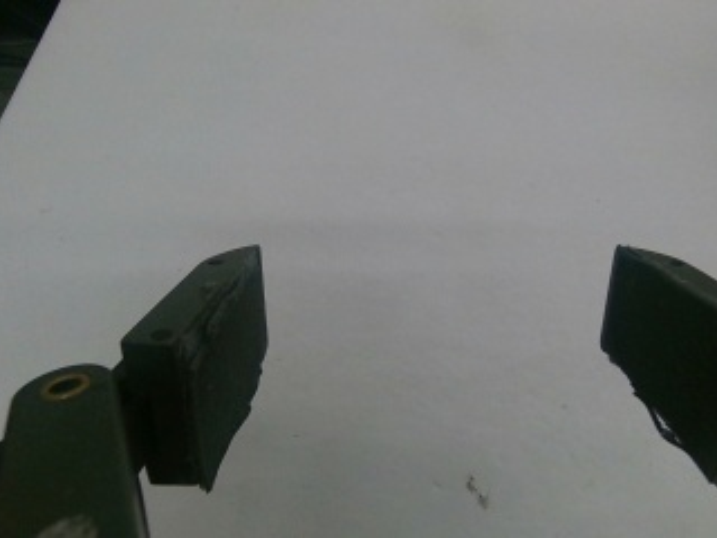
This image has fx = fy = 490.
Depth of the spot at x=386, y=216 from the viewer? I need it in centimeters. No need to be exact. 19 cm.
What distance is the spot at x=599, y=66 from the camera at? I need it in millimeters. 264 mm.
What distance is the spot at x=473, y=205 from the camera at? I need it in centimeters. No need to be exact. 20 cm.
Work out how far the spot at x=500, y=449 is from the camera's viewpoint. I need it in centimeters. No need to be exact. 14 cm.
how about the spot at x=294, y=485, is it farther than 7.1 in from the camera No.
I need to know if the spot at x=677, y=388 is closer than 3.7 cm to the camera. No.
